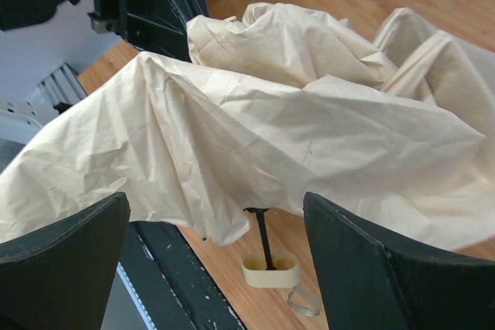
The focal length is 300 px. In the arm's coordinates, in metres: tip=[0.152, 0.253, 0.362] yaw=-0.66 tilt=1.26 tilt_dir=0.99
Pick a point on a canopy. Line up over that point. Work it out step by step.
Canopy: at (271, 137)
Going straight down, the gripper lands at: (270, 254)
Offset right in the image ≈ 0.036 m
Offset up in the image ≈ 0.034 m
Image right, in the arm's axes = (cos(yaw), sin(yaw)) = (cos(-0.66), sin(-0.66)) = (0.790, -0.613)
Image up, in the arm's axes = (-sin(yaw), cos(yaw)) = (0.613, 0.790)
Move = offset right × image right + offset up × image up = 0.036 × (0.790, -0.613) + 0.034 × (0.613, 0.790) = (0.049, 0.005) m
Goal = tip + move = (0.152, 0.253) + (0.049, 0.005) = (0.201, 0.258) m
Length of the move = √(0.049² + 0.005²) = 0.049 m
Lined up already (within 0.02 m)? 0.049 ≥ 0.02, so no
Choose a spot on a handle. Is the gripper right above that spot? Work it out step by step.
Handle: at (271, 278)
Going straight down, the gripper lands at: (270, 254)
Offset right in the image ≈ 0.017 m
Offset up in the image ≈ -0.038 m
Image right, in the arm's axes = (cos(yaw), sin(yaw)) = (cos(-0.66), sin(-0.66)) = (0.790, -0.613)
Image up, in the arm's axes = (-sin(yaw), cos(yaw)) = (0.613, 0.790)
Move = offset right × image right + offset up × image up = 0.017 × (0.790, -0.613) + (-0.038) × (0.613, 0.790) = (-0.010, -0.040) m
Goal = tip + move = (0.152, 0.253) + (-0.010, -0.040) = (0.142, 0.213) m
Length of the move = √((-0.010)² + (-0.040)²) = 0.041 m
Lined up (within 0.02 m)? 0.041 ≥ 0.02, so no
